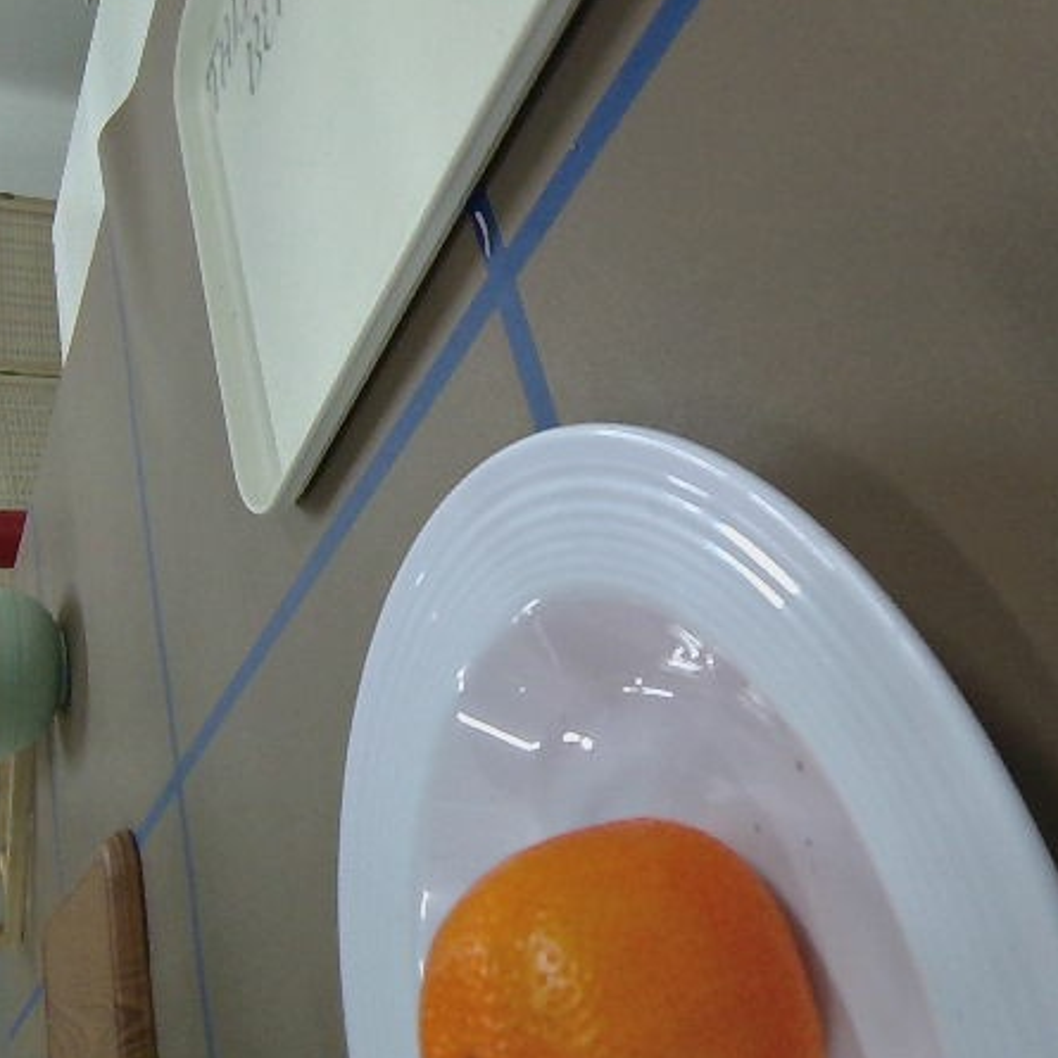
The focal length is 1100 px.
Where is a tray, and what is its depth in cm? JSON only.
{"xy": [355, 139], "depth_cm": 37.1}
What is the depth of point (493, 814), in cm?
25.0
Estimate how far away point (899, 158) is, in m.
0.183
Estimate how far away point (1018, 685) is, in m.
0.164
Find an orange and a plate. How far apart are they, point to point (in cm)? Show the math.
Orange: at (626, 949), depth ≈ 16.9 cm
Plate: at (616, 483), depth ≈ 18.8 cm
Offset across the image ≈ 7.2 cm
Depth offset = 18.8 - 16.9 = 1.9 cm
Distance = √(offset across the image² + depth offset²) = √(7.2² + 1.9²) = 7.4 cm
